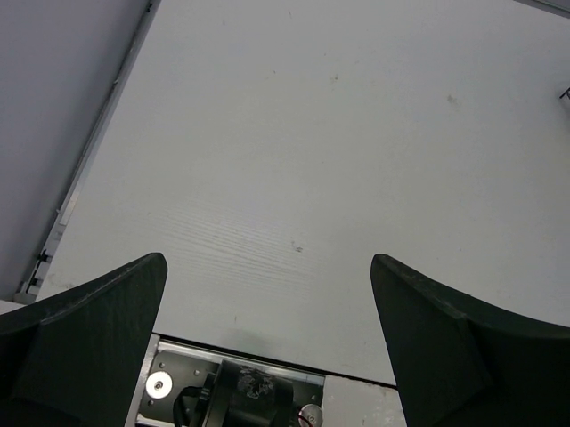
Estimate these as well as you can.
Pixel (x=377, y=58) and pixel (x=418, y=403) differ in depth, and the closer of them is pixel (x=418, y=403).
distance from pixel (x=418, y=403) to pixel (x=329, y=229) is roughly 36.5 cm
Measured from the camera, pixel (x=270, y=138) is 48.2 cm away.
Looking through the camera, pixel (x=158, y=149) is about 45.6 cm away.
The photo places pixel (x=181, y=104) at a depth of 47.6 cm.
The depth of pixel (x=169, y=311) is 41.0 cm.
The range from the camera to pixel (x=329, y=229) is 46.2 cm.
